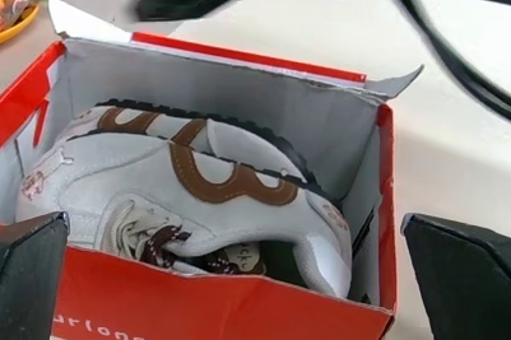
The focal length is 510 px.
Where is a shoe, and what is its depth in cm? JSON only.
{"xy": [154, 201], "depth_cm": 22.0}
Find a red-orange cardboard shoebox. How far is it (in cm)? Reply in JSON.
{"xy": [256, 332], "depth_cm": 20.0}
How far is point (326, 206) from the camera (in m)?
0.222
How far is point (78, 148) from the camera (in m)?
0.238
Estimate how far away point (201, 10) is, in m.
0.198
